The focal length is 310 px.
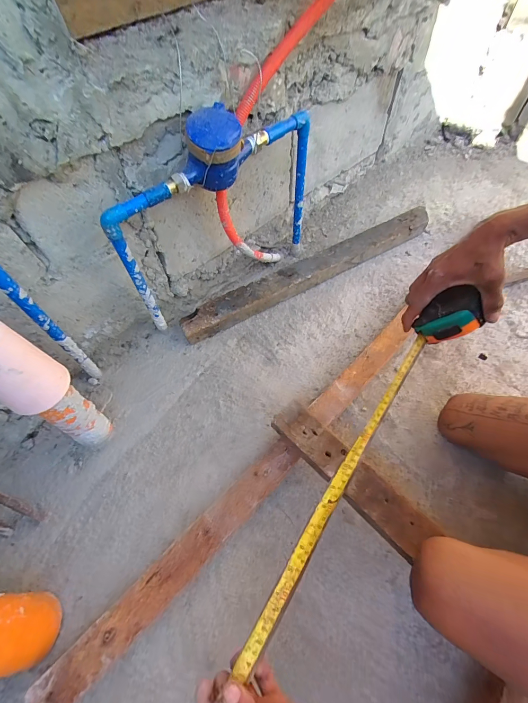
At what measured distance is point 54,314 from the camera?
544 millimetres

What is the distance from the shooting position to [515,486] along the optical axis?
569 millimetres

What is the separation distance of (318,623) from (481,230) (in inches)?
23.14

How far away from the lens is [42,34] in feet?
1.113

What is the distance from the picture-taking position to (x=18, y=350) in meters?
0.367

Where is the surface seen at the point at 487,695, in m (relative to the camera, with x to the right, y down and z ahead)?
(0.303, 0.468, 0.424)

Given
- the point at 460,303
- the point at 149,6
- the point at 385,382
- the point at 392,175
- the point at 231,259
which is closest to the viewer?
the point at 460,303

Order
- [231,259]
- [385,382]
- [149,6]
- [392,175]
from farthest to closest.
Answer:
[392,175] → [231,259] → [385,382] → [149,6]

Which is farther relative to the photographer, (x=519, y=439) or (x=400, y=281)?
(x=400, y=281)

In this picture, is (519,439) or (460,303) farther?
(519,439)

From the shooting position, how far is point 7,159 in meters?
0.369

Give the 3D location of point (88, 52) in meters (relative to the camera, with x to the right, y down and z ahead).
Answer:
(-0.226, -0.387, 0.403)

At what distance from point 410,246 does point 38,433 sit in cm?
99.1

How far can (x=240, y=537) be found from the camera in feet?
1.710

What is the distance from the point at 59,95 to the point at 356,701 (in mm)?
855

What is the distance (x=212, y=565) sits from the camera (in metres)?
0.502

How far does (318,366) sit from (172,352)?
32.8 centimetres

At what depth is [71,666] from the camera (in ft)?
1.343

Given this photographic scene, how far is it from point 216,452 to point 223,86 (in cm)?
61.6

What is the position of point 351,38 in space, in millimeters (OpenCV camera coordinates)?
(172, -614, 613)

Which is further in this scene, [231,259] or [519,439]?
[231,259]

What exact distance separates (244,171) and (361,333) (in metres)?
0.440

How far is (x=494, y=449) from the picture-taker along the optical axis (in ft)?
1.608
